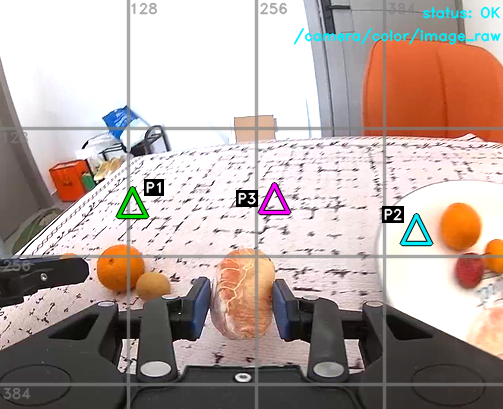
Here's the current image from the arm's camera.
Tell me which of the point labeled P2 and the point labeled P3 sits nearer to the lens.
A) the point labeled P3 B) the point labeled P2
B
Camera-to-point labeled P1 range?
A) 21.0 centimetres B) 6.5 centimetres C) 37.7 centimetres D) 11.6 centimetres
C
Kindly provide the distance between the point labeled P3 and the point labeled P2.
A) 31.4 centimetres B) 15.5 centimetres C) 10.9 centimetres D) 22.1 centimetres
B
